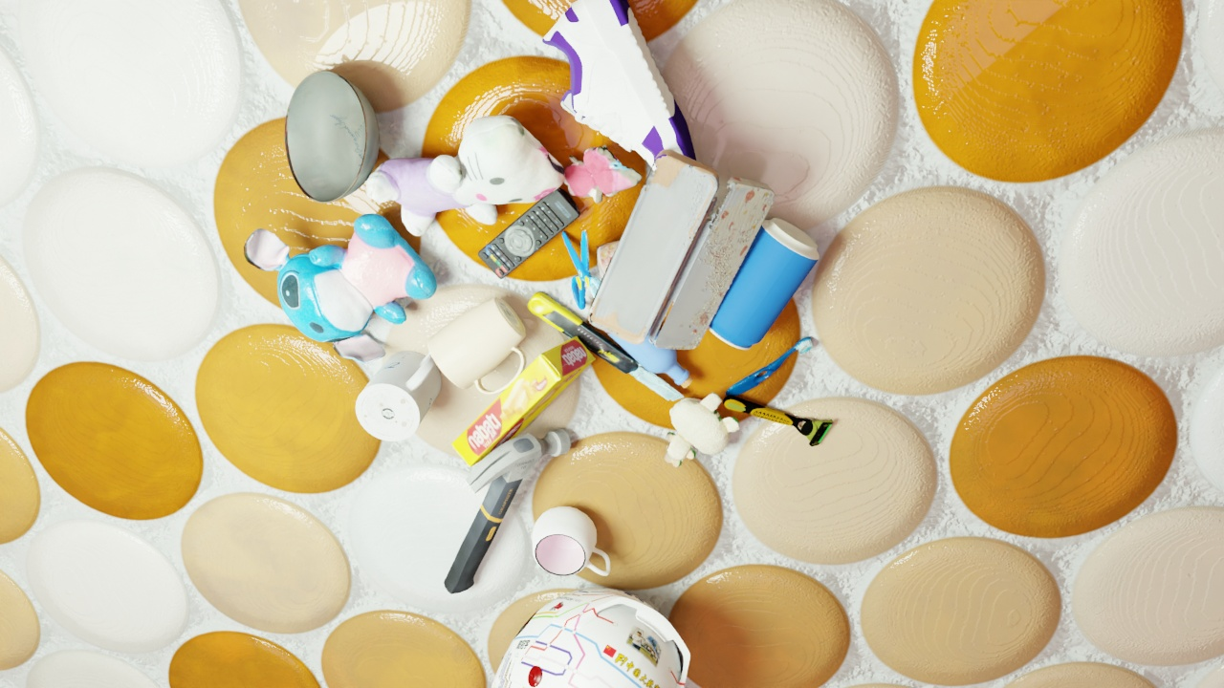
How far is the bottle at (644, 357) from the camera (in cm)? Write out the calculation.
Opposite edges: (608, 334), (689, 374)
True size across the line of sight ≈ 11.3 cm
Size in the image = √((689 − 608)² + (374 − 334)²) = 90 px
Focal length ≈ 880 px
Distance = focal length × true size ÷ size in the image = 880 × 11.3 ÷ 90 = 110.5 cm
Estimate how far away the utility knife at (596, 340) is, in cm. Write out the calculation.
Opposite edges: (531, 298), (682, 399)
True size across the line of sight ≈ 23.2 cm
Size in the image = √((682 − 531)² + (399 − 298)²) = 182 px
Distance = focal length × true size ÷ size in the image = 880 × 23.2 ÷ 182 = 112.2 cm
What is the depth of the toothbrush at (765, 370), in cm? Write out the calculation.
Opposite edges: (727, 397), (814, 339)
True size across the line of sight ≈ 13.3 cm
Size in the image = √((814 − 727)² + (397 − 339)²) = 105 px
Distance = focal length × true size ÷ size in the image = 880 × 13.3 ÷ 105 = 111.5 cm
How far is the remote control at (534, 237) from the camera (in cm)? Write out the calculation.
Opposite edges: (489, 267), (572, 198)
True size across the line of sight ≈ 13.2 cm
Size in the image = √((572 − 489)² + (267 − 198)²) = 108 px
Distance = focal length × true size ÷ size in the image = 880 × 13.2 ÷ 108 = 107.6 cm
